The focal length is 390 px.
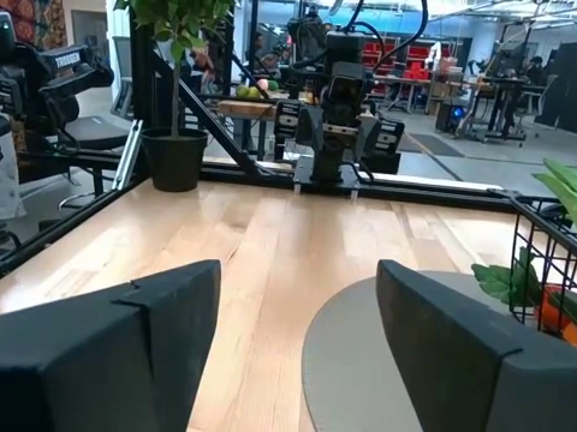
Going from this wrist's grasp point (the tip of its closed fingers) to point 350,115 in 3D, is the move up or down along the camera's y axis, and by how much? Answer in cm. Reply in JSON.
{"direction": "up", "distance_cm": 17.2}

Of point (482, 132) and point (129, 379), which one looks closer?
point (129, 379)

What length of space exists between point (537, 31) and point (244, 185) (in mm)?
4949

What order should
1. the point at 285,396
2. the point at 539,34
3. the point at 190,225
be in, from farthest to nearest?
the point at 539,34, the point at 190,225, the point at 285,396

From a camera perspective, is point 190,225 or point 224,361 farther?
point 190,225

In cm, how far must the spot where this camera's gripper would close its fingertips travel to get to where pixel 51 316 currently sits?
6.9

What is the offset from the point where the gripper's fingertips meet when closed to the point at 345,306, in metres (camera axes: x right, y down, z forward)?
(0.054, 0.074, 0.292)

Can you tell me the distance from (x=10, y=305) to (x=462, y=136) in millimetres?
4831

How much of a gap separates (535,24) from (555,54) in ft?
1.292

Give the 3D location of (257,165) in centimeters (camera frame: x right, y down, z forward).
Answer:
(-6.1, -9.9, 75.4)

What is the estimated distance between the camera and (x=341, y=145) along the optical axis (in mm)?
639

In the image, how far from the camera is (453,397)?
72 millimetres

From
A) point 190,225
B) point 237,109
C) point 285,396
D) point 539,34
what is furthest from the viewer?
point 539,34

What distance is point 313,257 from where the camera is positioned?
1.655ft

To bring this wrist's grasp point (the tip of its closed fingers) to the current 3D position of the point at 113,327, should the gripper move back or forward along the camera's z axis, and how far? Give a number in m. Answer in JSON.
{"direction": "back", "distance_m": 0.058}

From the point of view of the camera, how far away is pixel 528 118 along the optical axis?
459.1cm

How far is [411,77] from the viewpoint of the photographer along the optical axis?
4571 millimetres

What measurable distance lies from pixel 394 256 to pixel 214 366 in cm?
30.6

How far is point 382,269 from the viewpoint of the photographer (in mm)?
104

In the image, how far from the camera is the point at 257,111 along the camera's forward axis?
1664 mm

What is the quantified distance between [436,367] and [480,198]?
741 mm

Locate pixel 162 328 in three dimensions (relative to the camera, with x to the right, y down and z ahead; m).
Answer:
(-0.022, 0.020, 0.067)

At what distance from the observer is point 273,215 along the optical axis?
618 millimetres

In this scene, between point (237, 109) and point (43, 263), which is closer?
point (43, 263)

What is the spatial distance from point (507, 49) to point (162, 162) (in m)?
4.917

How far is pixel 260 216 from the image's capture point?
608 mm

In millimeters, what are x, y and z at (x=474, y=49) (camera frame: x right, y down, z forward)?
(2101, -1892, 4521)
